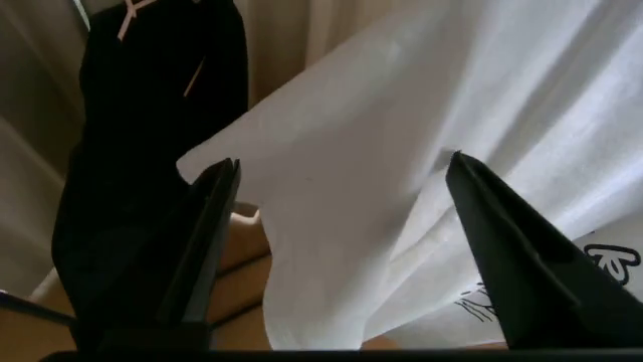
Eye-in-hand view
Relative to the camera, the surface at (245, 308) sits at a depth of 1.192 metres.
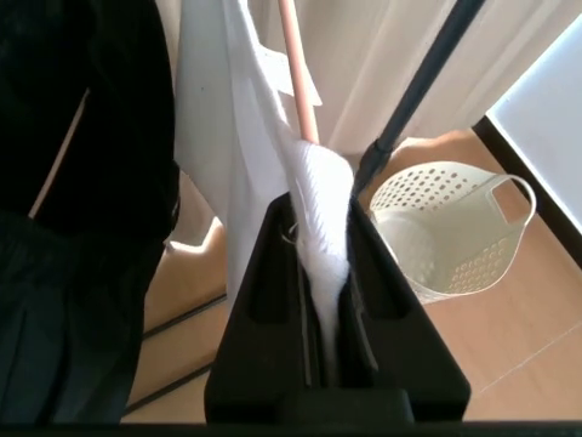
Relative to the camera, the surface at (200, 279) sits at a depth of 1.231 metres.
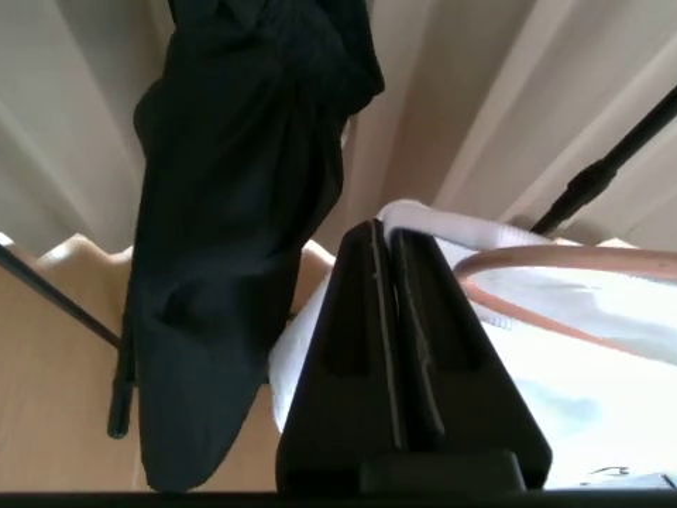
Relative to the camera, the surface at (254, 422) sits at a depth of 1.126 metres.
